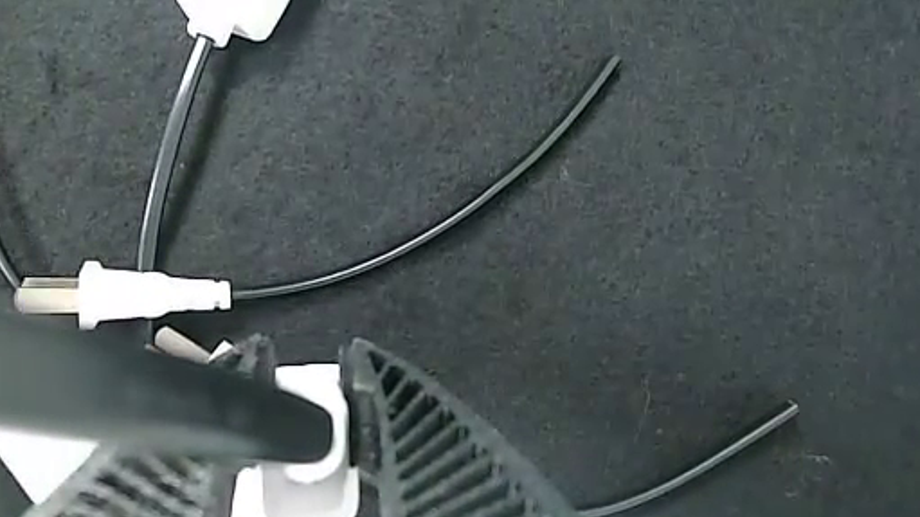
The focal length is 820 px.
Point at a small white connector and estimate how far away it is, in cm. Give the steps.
Position in the image: (101, 296)
Edge pixels: (15, 305), (202, 279)
Size in the image = √((202 − 15)² + (305 − 279)²) = 189 px
Actual size ≈ 4.8 cm
Depth = focal length × actual size ÷ size in the image = 820 × 4.8 ÷ 189 = 20.8 cm
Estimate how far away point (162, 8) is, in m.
0.244
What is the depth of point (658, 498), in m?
0.206
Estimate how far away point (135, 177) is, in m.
0.233
